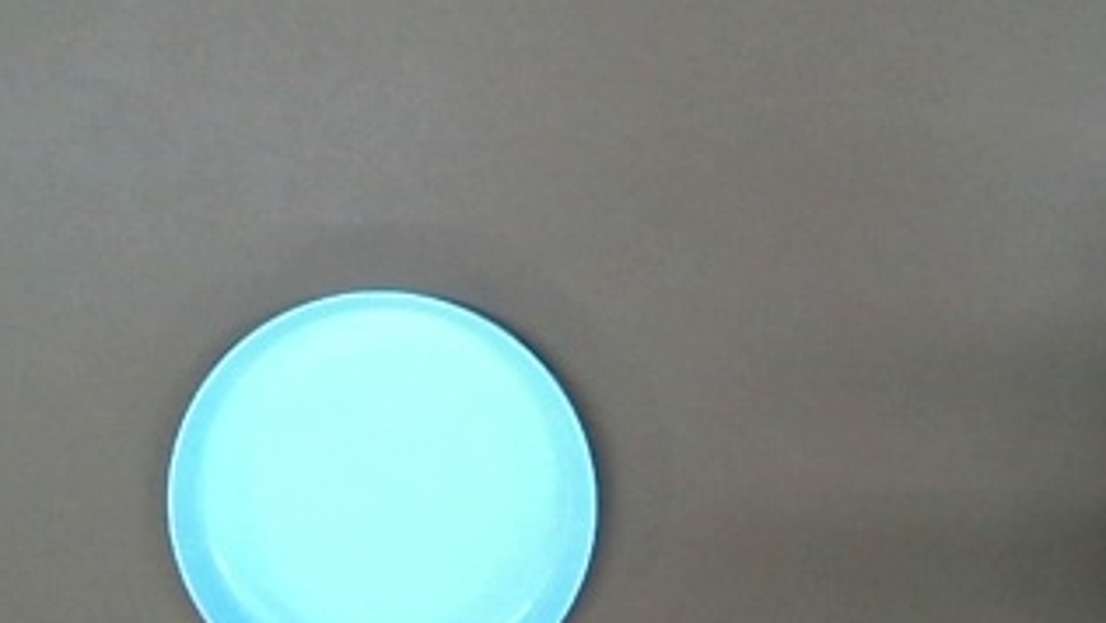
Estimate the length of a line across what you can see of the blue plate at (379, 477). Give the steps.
Physical size ≈ 18.6 cm
Edge pixels: (169, 502), (596, 502)
Apparent size = 596 − 169 = 427 px
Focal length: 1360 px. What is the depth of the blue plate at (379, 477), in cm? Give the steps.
Depth = focal length × physical size / apparent size = 1360 × 18.6 / 427 = 59.2 cm
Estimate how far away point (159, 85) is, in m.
0.59
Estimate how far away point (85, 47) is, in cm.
59.0
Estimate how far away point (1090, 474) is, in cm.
60.6
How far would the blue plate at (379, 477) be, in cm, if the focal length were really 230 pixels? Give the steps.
Depth = focal length × physical size / apparent size = 230 × 18.6 / 427 = 10.0 cm
